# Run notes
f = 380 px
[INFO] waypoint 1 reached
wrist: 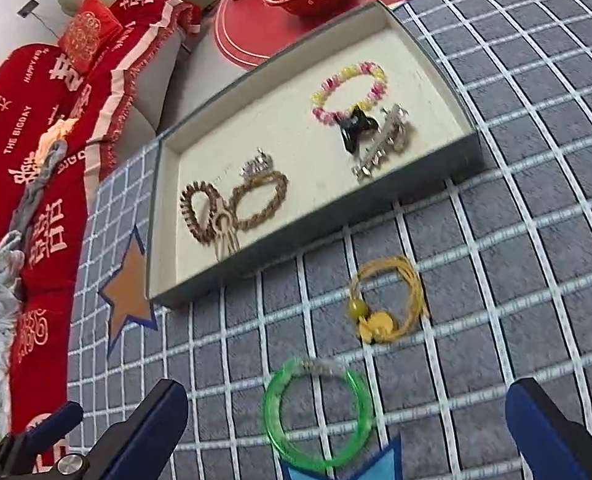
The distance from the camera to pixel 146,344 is 34.6 cm.
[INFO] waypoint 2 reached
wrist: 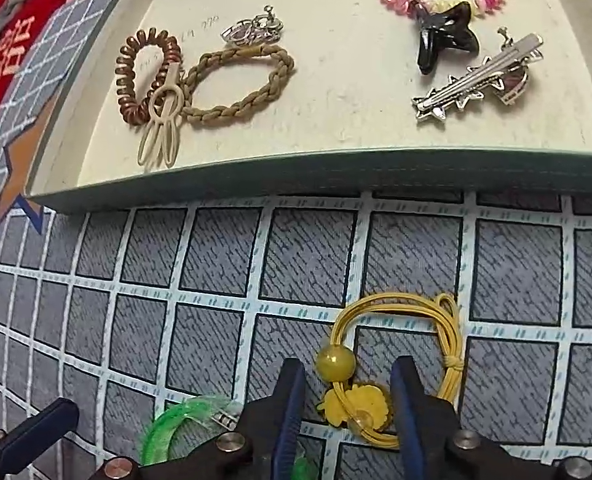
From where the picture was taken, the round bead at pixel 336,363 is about 11.9 cm away.
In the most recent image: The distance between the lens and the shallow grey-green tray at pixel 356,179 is 13.0 cm.
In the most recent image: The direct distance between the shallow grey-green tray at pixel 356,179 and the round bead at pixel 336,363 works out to 6.3 cm.
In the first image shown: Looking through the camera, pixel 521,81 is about 23.2 cm away.
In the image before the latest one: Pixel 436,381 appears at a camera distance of 19.0 cm.
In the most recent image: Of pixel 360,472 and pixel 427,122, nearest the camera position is pixel 360,472.
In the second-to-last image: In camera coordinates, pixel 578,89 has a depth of 20.3 cm.
